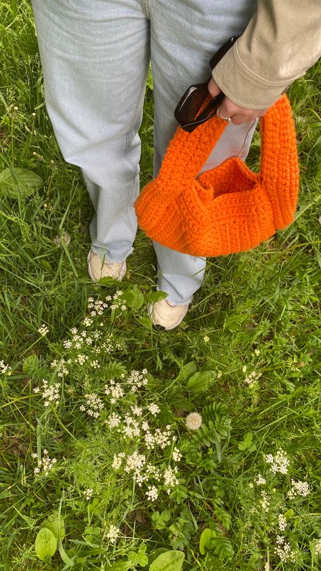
For a 7 cm opening, is the white sneaker at pixel (166, 314) narrow enough? (yes/no)
no
How long is the dark sunglasses at its longest point?
14.7 cm
Give the true size of the sunglasses lens at pixel (192, 105) along its longest axis.
5.3 cm
Which would the camera see as farther away: the white sneaker at pixel (166, 314) or the sunglasses lens at pixel (192, 105)?
the white sneaker
